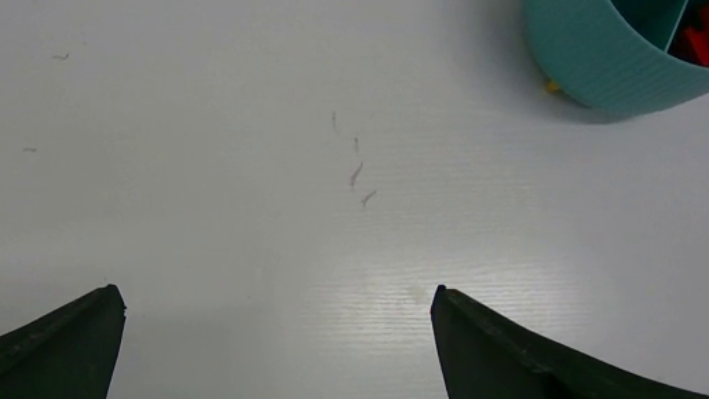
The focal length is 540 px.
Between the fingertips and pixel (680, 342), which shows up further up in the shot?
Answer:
the fingertips
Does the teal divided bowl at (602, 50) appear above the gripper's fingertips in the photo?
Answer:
yes
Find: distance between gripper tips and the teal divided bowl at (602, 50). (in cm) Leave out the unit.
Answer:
27.6
